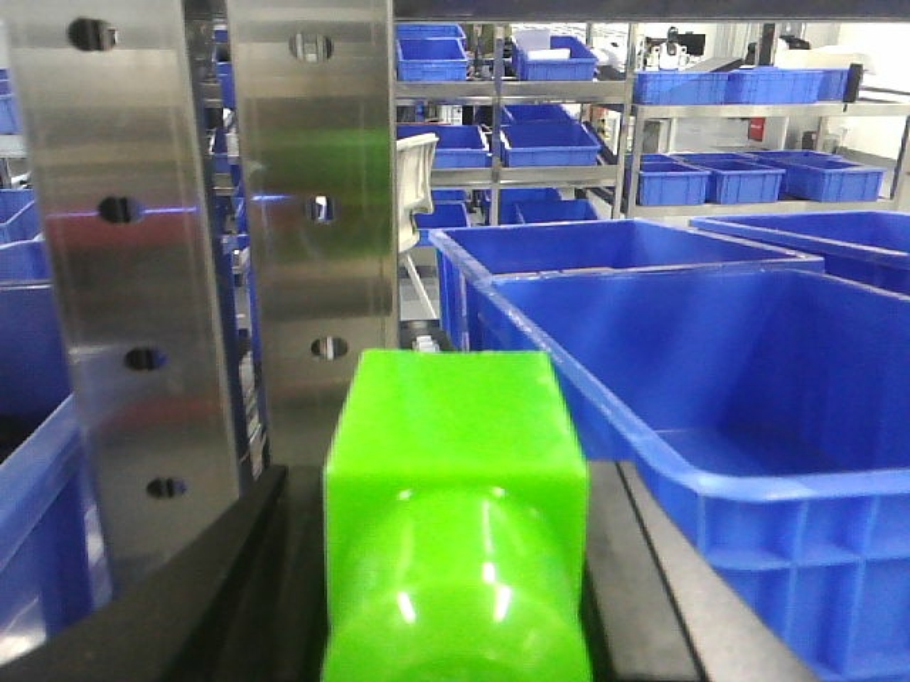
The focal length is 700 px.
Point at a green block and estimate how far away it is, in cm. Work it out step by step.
Position in the image: (451, 426)
Endpoints: (326, 515), (586, 515)
Span in the image = 586 − 326 = 260 px
Real span ≈ 3.2 cm
Depth = focal length × real span / span in the image = 700 × 3.2 / 260 = 8.6 cm
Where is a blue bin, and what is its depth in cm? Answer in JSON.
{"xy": [769, 371], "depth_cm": 67.5}
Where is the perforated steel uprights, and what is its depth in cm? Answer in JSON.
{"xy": [307, 212], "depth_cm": 22.8}
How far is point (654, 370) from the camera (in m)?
0.663
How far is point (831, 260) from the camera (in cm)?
81.2
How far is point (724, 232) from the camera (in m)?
1.035
